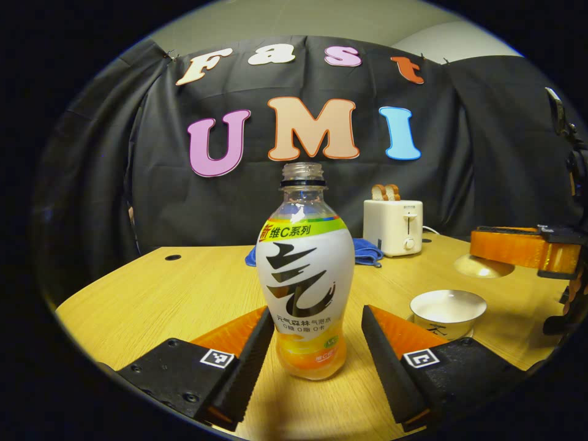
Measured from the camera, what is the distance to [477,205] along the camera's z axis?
0.661 m

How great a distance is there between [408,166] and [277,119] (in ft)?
1.912

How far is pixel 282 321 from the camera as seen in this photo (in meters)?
0.111

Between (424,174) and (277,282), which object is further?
(424,174)

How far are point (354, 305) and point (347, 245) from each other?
201 mm

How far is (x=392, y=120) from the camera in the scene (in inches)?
26.55

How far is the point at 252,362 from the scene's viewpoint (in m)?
0.075

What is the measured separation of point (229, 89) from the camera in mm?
657

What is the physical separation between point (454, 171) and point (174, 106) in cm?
136.2

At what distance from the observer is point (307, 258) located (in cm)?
9.7

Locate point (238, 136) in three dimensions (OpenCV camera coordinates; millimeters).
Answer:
(-223, -367, 678)

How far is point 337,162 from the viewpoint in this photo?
2.271ft

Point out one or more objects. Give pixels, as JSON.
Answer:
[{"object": "lid", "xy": [483, 266]}, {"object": "capless water bottle", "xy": [304, 275]}, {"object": "open white teacup", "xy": [448, 306]}]

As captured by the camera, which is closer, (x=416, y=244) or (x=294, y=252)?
(x=294, y=252)

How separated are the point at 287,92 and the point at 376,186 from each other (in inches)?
22.83

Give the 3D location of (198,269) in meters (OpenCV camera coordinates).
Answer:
(-0.242, 0.137, 0.438)

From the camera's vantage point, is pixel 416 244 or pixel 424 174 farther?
pixel 424 174

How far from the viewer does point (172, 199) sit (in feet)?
2.219
